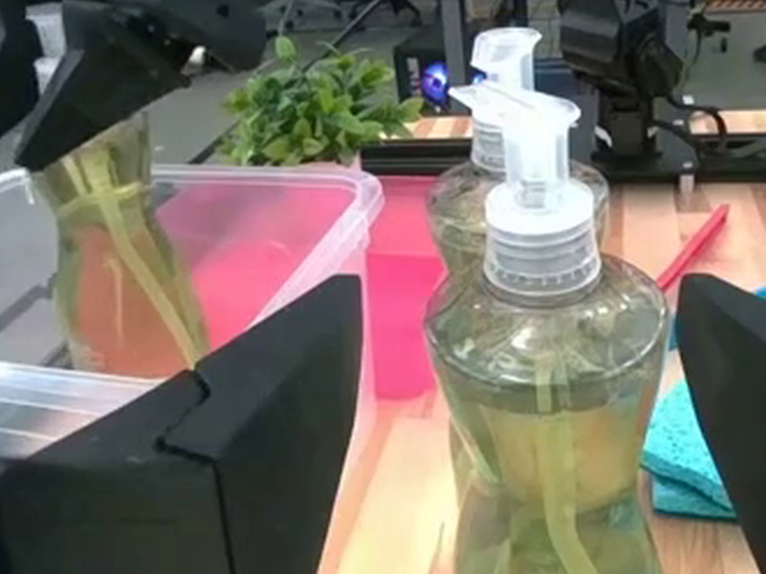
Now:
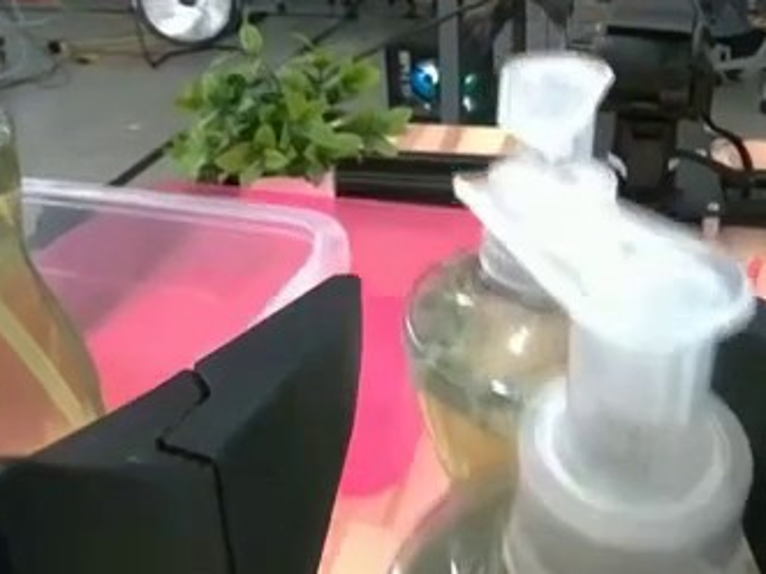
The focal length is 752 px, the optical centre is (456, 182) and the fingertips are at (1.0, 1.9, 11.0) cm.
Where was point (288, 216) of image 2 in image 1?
[334, 174]
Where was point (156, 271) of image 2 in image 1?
[234, 228]
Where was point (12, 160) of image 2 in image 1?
[144, 137]
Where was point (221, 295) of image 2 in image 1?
[287, 243]
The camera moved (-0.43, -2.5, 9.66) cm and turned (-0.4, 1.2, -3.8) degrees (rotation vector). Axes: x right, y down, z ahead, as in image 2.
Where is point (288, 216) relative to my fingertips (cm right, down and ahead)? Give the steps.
Match in image 1: (334, 174)
Lens distortion: small
Corrected for the turn = (334, 174) rotated by (0.4, -1.2, 3.8) degrees = (319, 160)
Shift in y = 160 - 216 = -56 px
Pixels from centre = 160 - 182 = -22 px
Depth = (focal length × move down - pixels from centre × move ahead) / shift = (752 × (-2.5) - (-22) × 9.66) / (-56) = (-1880 - (-212.52)) / (-56) = -1667.48 / (-56) = 29.8 cm
Right of the camera = (x - centre x) × depth / focal length = (288 - 456) × 29.8 / 752 = -6.7 cm
Down from the camera = (y - centre y) × depth / focal length = (216 - 182) × 29.8 / 752 = 1.3 cm
From the fingertips = (right, down, depth) - fingertips = (-6.7, 1.3, 29.8) - (1.0, 1.9, 11.0) = (-7.7, -0.6, 18.8) cm
Would the fingertips close on that exact spot? no
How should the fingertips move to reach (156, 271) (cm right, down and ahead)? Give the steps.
Match in image 1: (234, 228)
Lens distortion: small
Corrected for the turn = (234, 228) rotated by (0.4, -1.2, 3.8) degrees = (214, 208)
Shift in y = 208 - 271 = -63 px
Pixels from centre = 208 - 182 = 26 px
Depth = (focal length × move down - pixels from centre × move ahead) / shift = (752 × (-2.5) - 26 × 9.66) / (-63) = (-1880 - 251.16) / (-63) = -2131.16 / (-63) = 33.8 cm
Right of the camera = (x - centre x) × depth / focal length = (156 - 456) × 33.8 / 752 = -13.5 cm
Down from the camera = (y - centre y) × depth / focal length = (271 - 182) × 33.8 / 752 = 4.0 cm
From the fingertips = (right, down, depth) - fingertips = (-13.5, 4.0, 33.8) - (1.0, 1.9, 11.0) = (-14.5, 2.1, 22.8) cm
Would the fingertips close on that exact spot? no
